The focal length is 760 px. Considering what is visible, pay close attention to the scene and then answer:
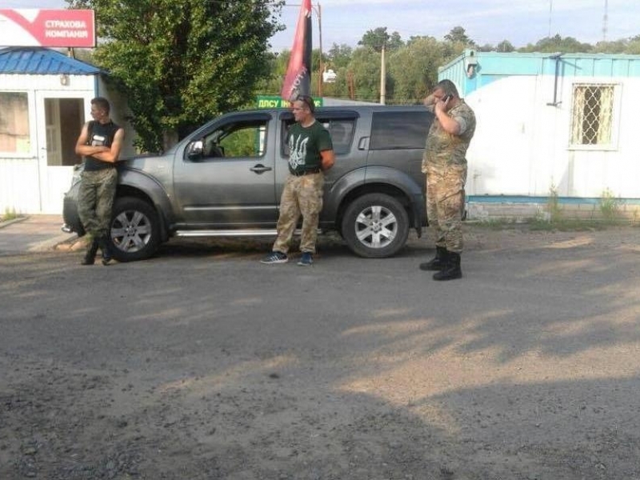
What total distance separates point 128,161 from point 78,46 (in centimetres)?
536

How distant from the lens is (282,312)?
6566 mm

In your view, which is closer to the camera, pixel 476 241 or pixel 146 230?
pixel 146 230

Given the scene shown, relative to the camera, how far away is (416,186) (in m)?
8.99

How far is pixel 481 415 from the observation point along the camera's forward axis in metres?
4.38

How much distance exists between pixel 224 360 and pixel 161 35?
389 inches

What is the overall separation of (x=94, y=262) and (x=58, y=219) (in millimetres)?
4147

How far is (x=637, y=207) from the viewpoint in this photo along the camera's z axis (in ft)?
43.5

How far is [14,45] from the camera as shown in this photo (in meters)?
13.0

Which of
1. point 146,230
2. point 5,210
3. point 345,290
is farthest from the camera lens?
point 5,210

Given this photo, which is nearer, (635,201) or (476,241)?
(476,241)

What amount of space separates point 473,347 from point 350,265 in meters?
3.30

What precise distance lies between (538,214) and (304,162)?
607cm

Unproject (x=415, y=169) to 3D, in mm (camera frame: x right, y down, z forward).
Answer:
(1130, -839, 9033)

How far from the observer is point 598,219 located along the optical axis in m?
13.0

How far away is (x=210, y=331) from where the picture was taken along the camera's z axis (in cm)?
596

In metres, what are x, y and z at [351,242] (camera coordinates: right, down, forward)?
(0.38, 0.02, 9.14)

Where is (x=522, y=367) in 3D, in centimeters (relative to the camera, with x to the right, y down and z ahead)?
(138, 87, 522)

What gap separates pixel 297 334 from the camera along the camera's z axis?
592 cm

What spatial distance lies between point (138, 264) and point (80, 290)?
1.48m

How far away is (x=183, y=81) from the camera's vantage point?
565 inches

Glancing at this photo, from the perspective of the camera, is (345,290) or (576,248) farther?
(576,248)

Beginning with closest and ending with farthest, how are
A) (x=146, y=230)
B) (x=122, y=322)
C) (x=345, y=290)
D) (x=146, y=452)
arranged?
(x=146, y=452)
(x=122, y=322)
(x=345, y=290)
(x=146, y=230)
